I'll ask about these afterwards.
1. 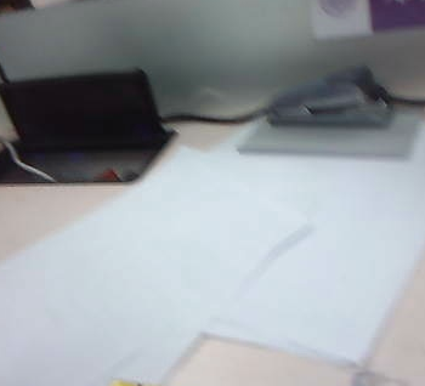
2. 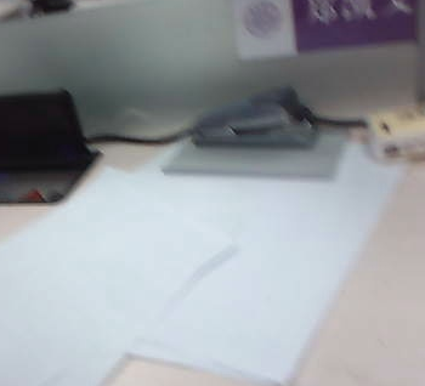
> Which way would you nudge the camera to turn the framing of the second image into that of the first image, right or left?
Left.
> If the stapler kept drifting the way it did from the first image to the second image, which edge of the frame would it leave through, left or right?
Left.
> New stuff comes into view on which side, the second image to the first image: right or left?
Left.
